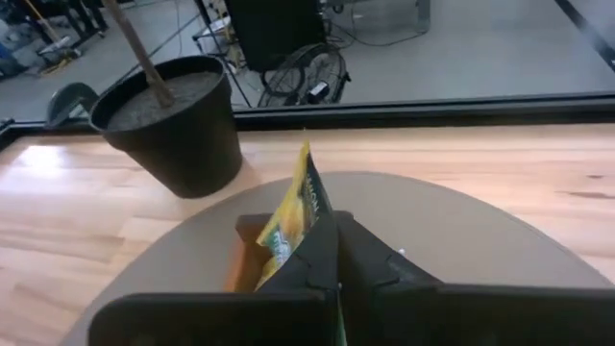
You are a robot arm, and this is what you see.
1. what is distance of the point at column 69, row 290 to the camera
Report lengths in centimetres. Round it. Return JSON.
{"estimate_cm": 26}
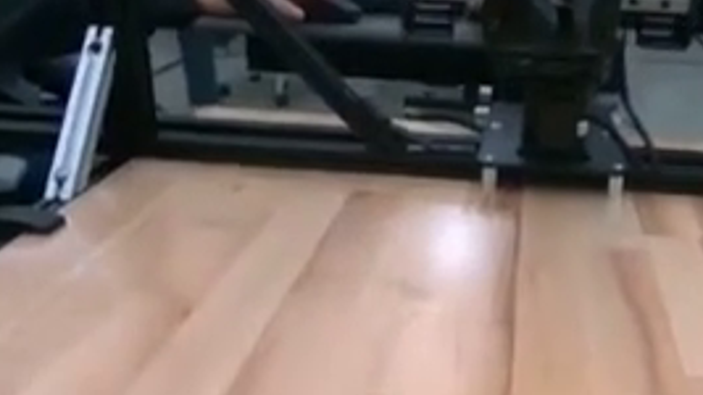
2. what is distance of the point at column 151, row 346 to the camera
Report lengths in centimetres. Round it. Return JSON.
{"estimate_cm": 48}
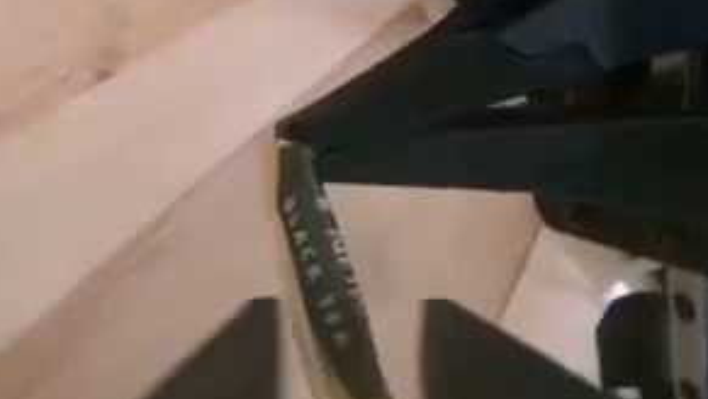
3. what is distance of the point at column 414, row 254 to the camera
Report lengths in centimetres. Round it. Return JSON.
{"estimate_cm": 34}
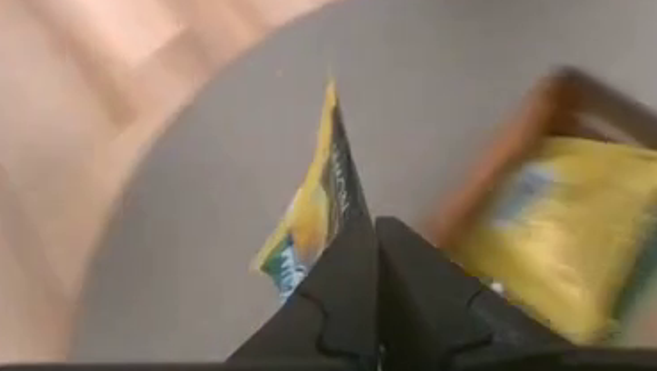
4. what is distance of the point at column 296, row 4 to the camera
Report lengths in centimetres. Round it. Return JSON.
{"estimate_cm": 31}
